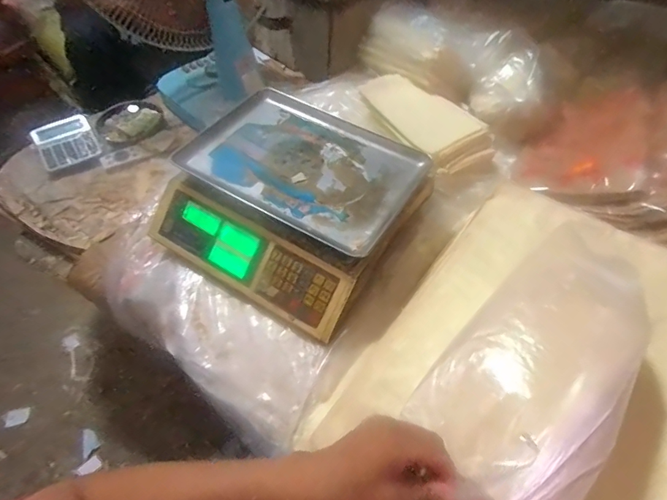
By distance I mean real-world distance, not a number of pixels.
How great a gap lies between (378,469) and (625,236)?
520 mm

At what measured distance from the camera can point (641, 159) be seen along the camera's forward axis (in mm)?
652

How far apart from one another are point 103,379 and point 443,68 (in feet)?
3.433

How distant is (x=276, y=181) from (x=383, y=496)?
1.492 feet

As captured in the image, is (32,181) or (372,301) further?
(32,181)

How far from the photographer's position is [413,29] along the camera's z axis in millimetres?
839

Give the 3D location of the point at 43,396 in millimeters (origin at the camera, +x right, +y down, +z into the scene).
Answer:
(-693, 350, 1081)

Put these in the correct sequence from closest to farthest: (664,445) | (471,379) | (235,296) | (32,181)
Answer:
(471,379)
(664,445)
(235,296)
(32,181)

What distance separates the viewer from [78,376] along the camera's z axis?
1.109 meters

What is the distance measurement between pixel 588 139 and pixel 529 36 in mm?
327

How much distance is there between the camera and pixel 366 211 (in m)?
0.608

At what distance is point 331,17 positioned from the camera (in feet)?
3.009

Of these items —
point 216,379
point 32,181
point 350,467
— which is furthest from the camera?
point 32,181

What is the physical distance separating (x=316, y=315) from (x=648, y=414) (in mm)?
398

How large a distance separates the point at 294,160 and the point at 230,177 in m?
0.101

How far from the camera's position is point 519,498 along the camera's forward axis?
0.322 meters

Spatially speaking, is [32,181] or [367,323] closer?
[367,323]

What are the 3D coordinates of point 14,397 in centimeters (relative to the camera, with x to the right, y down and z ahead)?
(-76.2, 35.5, 108.6)

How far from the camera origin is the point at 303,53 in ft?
3.354

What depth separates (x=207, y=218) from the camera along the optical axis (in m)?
0.653

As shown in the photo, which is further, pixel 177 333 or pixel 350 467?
pixel 177 333

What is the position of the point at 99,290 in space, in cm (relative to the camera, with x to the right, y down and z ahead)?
(-37.5, 6.4, 71.8)

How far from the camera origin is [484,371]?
358mm
